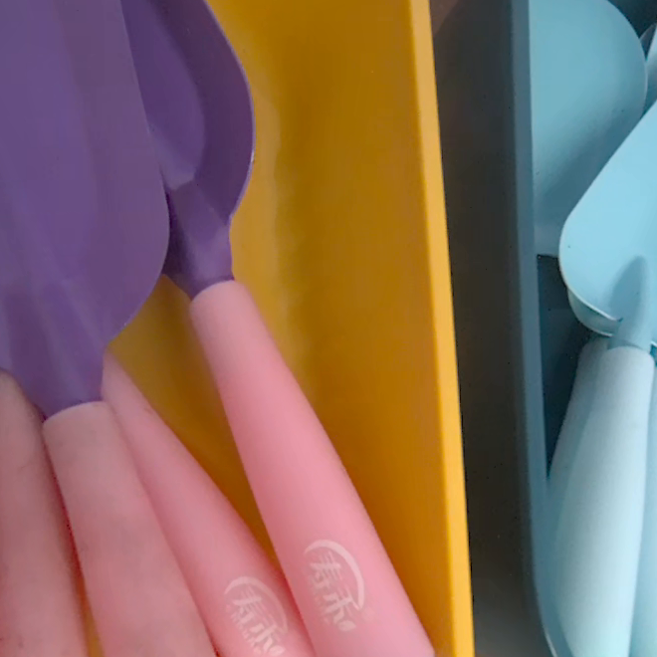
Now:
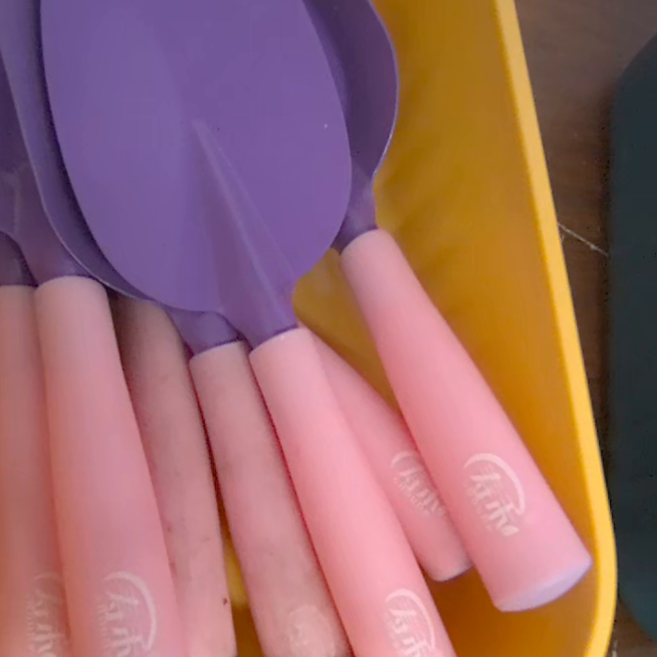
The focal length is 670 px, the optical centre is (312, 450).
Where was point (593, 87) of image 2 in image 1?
hidden
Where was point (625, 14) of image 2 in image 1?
out of view
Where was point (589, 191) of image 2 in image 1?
hidden
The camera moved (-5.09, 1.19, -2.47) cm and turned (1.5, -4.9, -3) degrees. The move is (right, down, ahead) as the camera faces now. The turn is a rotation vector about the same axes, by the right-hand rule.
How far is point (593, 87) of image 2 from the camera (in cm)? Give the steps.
Match in image 1: hidden, so can't triangulate
Depth ~ 27.2 cm
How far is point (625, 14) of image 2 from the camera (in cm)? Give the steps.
Match in image 1: out of view, so can't triangulate
Depth ~ 28.0 cm
